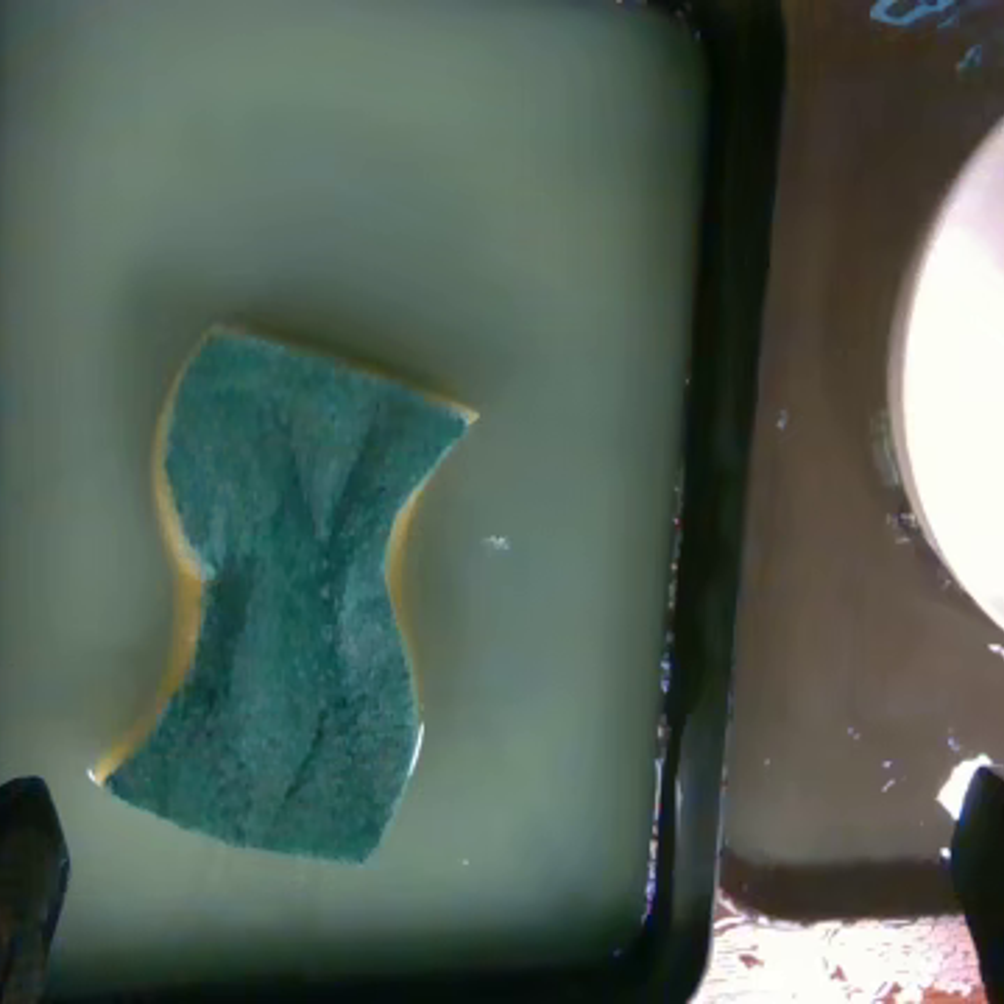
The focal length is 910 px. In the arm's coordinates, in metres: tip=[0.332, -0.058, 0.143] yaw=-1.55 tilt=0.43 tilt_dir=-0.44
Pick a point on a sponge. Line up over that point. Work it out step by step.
Sponge: at (294, 598)
Going straight down, the gripper lands at: (400, 592)
Offset right in the image ≈ -0.026 m
Offset up in the image ≈ 0.002 m
Image right, in the arm's axes = (cos(yaw), sin(yaw)) = (cos(-1.55), sin(-1.55)) = (0.021, -1.000)
Image up, in the arm's axes = (-sin(yaw), cos(yaw)) = (1.000, 0.021)
Move = offset right × image right + offset up × image up = -0.026 × (0.021, -1.000) + 0.002 × (1.000, 0.021) = (0.001, 0.026) m
New position = tip + move = (0.332, -0.058) + (0.001, 0.026) = (0.333, -0.032) m
Length of the move = √(0.001² + 0.026²) = 0.026 m
Already lined up (within 0.02 m)? 0.026 ≥ 0.02, so no
